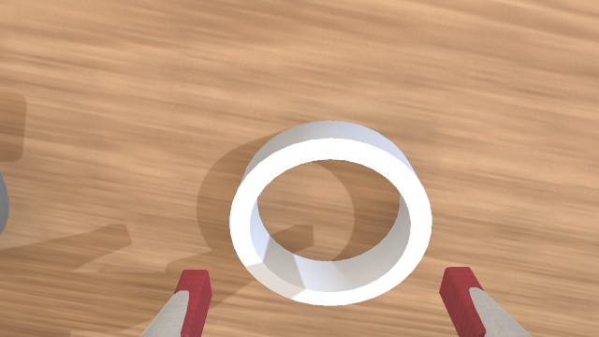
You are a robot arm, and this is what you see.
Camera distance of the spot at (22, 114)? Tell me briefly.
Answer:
17.4 cm from the camera.
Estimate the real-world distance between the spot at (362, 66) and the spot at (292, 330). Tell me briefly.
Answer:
Close to 17.2 cm.
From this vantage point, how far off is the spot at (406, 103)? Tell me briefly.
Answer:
Roughly 16.3 cm from the viewpoint.
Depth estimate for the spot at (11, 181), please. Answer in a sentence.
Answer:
The depth is 19.1 cm.
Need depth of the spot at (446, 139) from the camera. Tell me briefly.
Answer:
About 17.0 cm from the camera.
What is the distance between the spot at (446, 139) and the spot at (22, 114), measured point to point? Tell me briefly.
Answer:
Around 20.8 cm, point to point.
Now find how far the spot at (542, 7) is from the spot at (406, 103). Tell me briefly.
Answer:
Looks like 6.4 cm.
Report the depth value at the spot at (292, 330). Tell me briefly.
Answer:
Maybe 23.2 cm.
